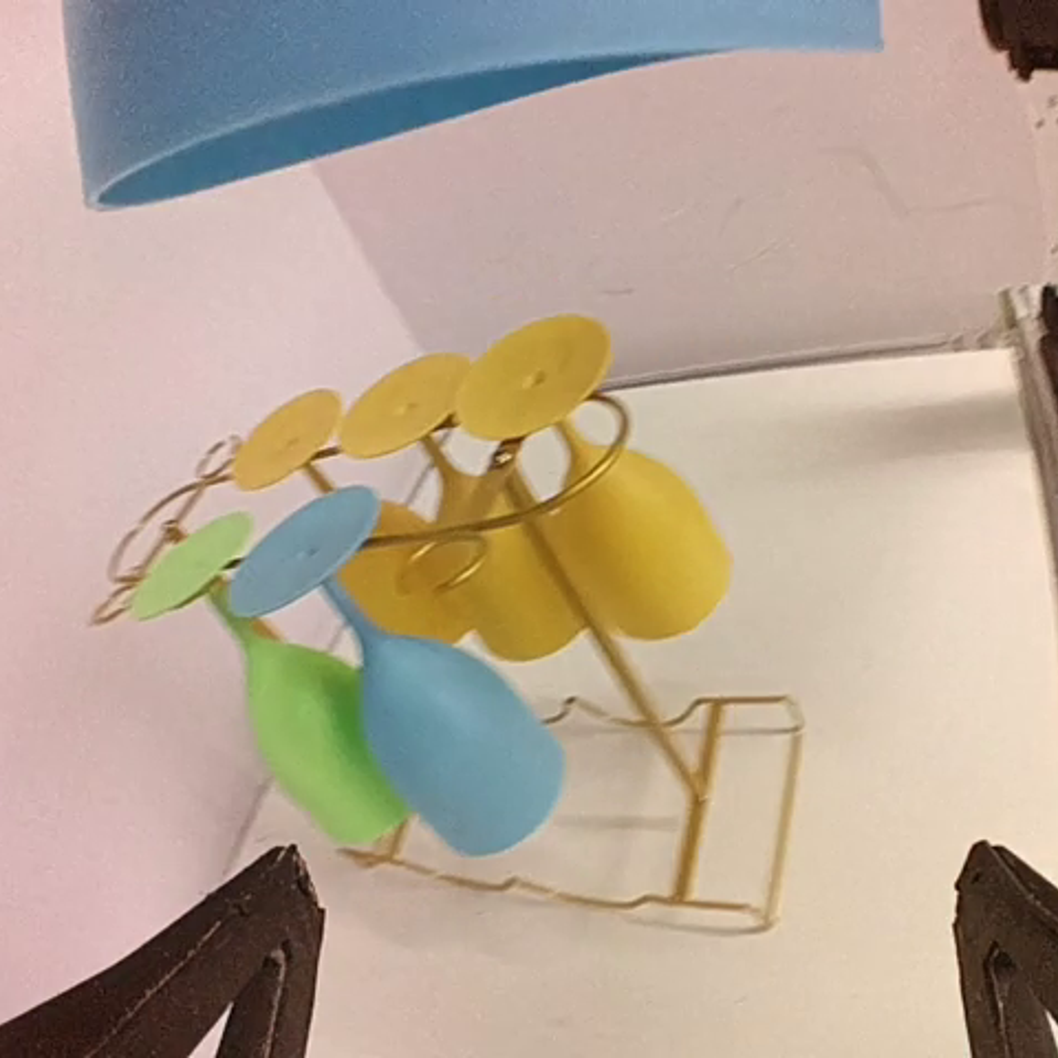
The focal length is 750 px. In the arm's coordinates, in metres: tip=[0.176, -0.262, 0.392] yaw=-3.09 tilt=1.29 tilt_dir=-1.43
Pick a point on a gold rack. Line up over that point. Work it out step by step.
Gold rack: at (781, 805)
Where the gripper would land: below the image
Gap right in the image ≈ -0.021 m
Gap up in the image ≈ 0.194 m
Image right, in the arm's axes = (cos(yaw), sin(yaw)) = (cos(-3.09), sin(-3.09)) = (-0.999, -0.052)
Image up, in the arm's axes = (-sin(yaw), cos(yaw)) = (0.052, -0.999)
Move = gap right · image right + gap up · image up = -0.021 · (-0.999, -0.052) + 0.194 · (0.052, -0.999) = (0.031, -0.193) m
Target = tip + move = (0.176, -0.262) + (0.031, -0.193) = (0.207, -0.455) m
Length of the move = √(0.031² + (-0.193)²) = 0.195 m
Lined up to begin with (within 0.02 m)? 0.195 ≥ 0.02, so no
